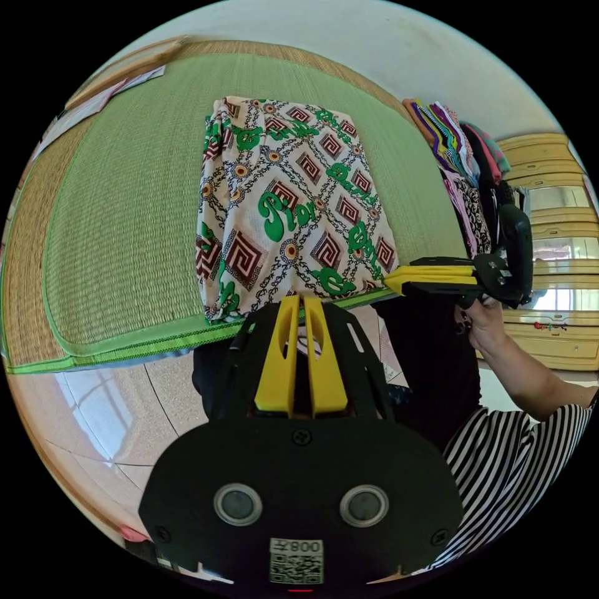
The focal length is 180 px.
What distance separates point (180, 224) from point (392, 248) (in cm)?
70.0

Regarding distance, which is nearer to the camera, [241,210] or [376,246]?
[241,210]

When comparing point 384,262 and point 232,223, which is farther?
point 384,262

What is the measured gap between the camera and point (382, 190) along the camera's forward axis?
634 millimetres

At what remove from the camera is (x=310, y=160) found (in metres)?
0.473

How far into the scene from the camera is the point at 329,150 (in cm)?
51.0

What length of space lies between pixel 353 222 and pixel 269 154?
1.155ft

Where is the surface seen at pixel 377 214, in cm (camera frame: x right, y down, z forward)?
(28.8, -35.8, 59.3)

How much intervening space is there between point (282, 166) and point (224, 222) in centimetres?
24.9

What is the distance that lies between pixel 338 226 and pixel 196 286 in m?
0.441

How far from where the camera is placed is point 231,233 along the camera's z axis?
0.363 m

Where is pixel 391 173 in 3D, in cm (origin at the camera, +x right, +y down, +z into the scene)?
(44.8, -67.8, 67.3)

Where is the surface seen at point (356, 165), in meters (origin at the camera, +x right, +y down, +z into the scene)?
(0.218, -0.586, 0.565)

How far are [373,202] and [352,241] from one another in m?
0.245

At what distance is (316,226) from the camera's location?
0.469 metres

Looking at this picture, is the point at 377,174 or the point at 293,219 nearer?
the point at 293,219

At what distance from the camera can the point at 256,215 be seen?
386 millimetres

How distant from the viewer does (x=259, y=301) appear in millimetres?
412

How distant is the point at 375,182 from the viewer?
0.618 metres

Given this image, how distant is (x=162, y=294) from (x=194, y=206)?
23.7cm

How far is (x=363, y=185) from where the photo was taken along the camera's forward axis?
0.585 metres
